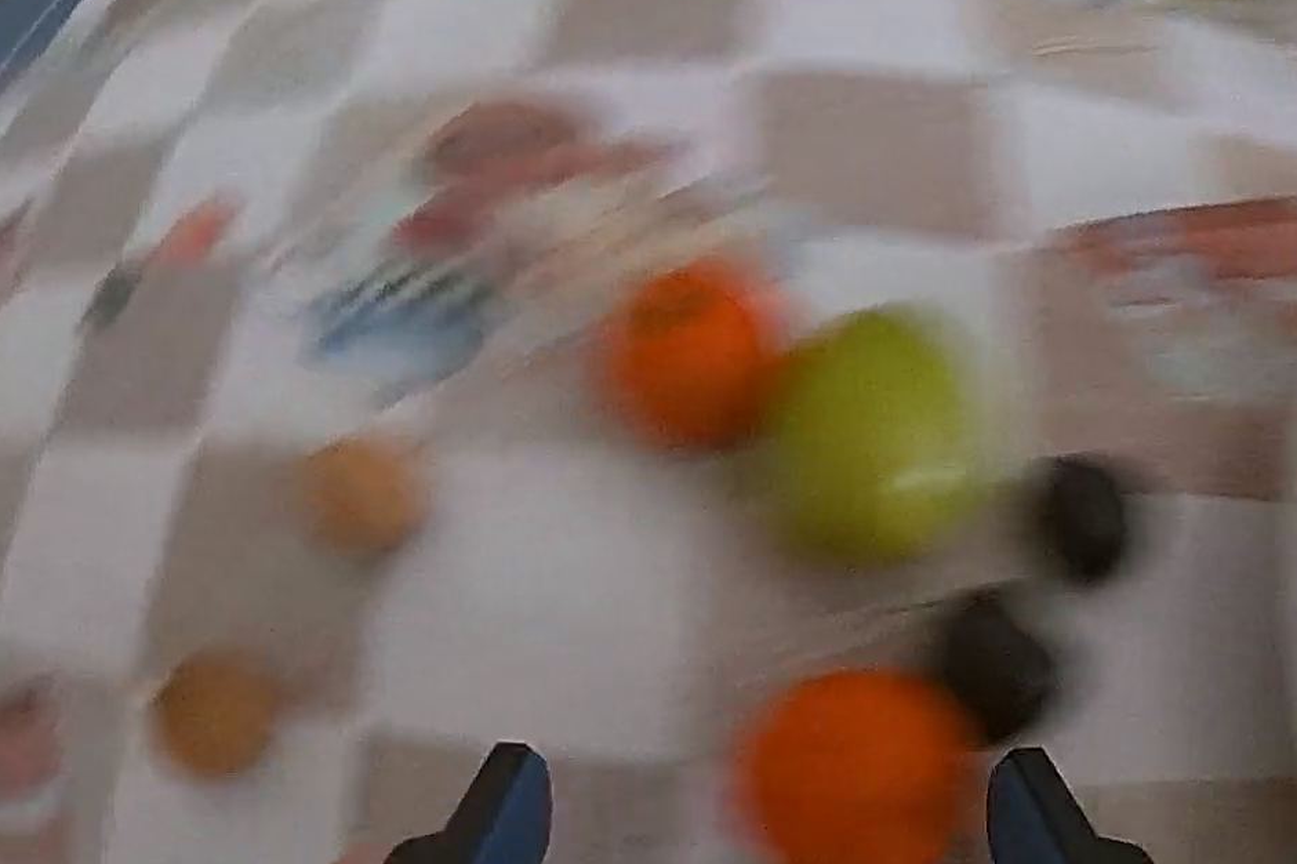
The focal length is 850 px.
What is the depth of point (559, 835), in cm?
14.7
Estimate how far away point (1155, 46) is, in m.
0.220
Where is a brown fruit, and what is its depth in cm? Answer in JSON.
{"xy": [220, 705], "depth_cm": 13.7}
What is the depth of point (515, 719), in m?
0.155
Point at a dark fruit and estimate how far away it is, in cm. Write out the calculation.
Location: (1002, 674)
Endpoints: (951, 694), (1033, 633)
Size in the image = √((1033 − 951)² + (694 − 633)²) = 102 px
Real size ≈ 1.7 cm
Depth = focal length × real size / size in the image = 850 × 1.7 / 102 = 14.2 cm
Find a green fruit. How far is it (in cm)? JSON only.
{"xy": [871, 431], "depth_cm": 13.8}
